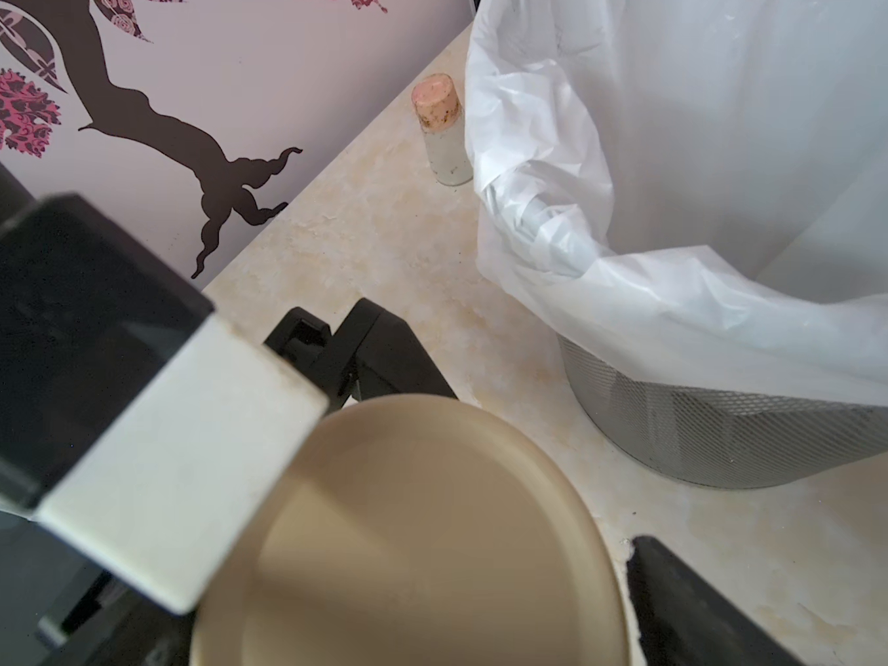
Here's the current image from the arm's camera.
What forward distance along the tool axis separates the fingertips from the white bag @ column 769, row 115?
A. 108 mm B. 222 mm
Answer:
B.
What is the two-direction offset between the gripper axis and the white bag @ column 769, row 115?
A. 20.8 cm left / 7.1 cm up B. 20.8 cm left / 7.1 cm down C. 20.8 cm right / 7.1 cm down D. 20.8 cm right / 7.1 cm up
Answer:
D.
